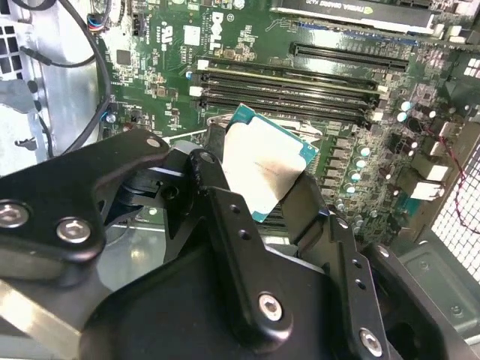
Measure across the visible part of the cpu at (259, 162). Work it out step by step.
Real span ≈ 4.3 cm
Edges: (225, 135), (290, 188)
Span in the image = √((290 − 225)² + (188 − 135)²) = 84 px
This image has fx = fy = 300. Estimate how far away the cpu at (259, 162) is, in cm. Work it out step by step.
Depth = focal length × real span / span in the image = 300 × 4.3 / 84 = 15.4 cm
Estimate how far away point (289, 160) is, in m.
0.145
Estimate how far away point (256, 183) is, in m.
0.150
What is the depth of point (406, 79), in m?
0.244
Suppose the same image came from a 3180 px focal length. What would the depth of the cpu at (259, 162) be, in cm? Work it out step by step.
Depth = focal length × real span / span in the image = 3180 × 4.3 / 84 = 162.8 cm
